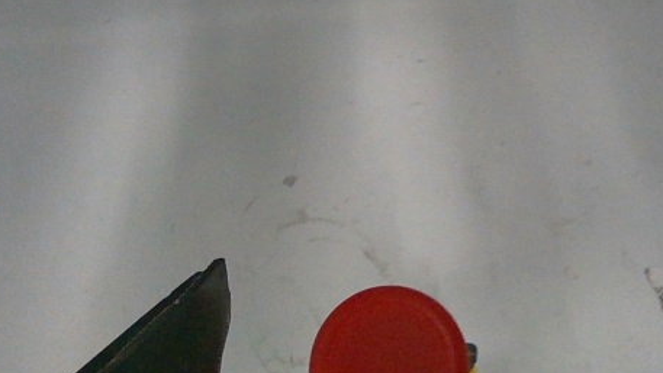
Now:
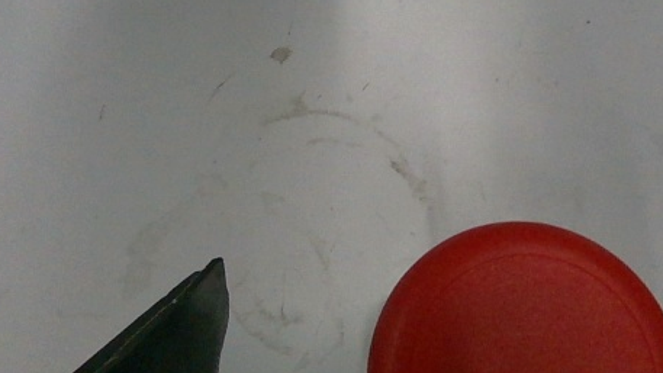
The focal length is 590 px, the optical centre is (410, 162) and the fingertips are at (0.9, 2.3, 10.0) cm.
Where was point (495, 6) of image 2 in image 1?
[437, 136]
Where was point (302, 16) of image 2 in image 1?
[304, 153]
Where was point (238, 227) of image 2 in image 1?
[262, 301]
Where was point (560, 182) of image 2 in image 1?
[481, 260]
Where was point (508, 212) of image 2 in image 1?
[445, 284]
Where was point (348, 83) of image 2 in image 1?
[335, 198]
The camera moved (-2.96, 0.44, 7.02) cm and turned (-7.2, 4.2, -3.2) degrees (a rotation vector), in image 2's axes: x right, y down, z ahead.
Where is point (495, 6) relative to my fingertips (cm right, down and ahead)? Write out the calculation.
Match in image 1: (437, 136)
Lens distortion: small
Without the rotation = (437, 136) rotated by (7.2, -4.2, 3.2) degrees = (397, 61)
Parallax in x = 397 - 495 = -98 px
Pixels from centre = 397 - 410 = -13 px
Depth = (focal length · move right - pixels from centre · move ahead) / parallax = (590 · (-2.96) - (-13) · 7.02) / (-98) = (-1746.4 - (-91.26)) / (-98) = -1655.14 / (-98) = 16.9 cm
Right of the camera = (x - centre x) · depth / focal length = (495 - 410) · 16.9 / 590 = 2.4 cm
Down from the camera = (y - centre y) · depth / focal length = (6 - 162) · 16.9 / 590 = -4.5 cm
From the fingertips = (right, down, depth) - fingertips = (2.4, -4.5, 16.9) - (0.9, 2.3, 10.0) = (1.5, -6.8, 6.9) cm
Between the fingers? no
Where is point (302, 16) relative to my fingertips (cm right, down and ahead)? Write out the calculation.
Match in image 1: (304, 153)
Lens distortion: small
Without the rotation = (304, 153) rotated by (7.2, -4.2, 3.2) degrees = (260, 70)
Parallax in y = 70 - 16 = 54 px
Pixels from centre = 70 - 162 = -92 px
Depth = (focal length · move down - pixels from centre · move ahead) / parallax = (590 · 0.44 - (-92) · 7.02) / 54 = (259.6 - (-645.84)) / 54 = 905.44 / 54 = 16.8 cm
Right of the camera = (x - centre x) · depth / focal length = (302 - 410) · 16.8 / 590 = -3.1 cm
Down from the camera = (y - centre y) · depth / focal length = (16 - 162) · 16.8 / 590 = -4.2 cm
From the fingertips = (right, down, depth) - fingertips = (-3.1, -4.2, 16.8) - (0.9, 2.3, 10.0) = (-4.0, -6.5, 6.8) cm
Between the fingers? no
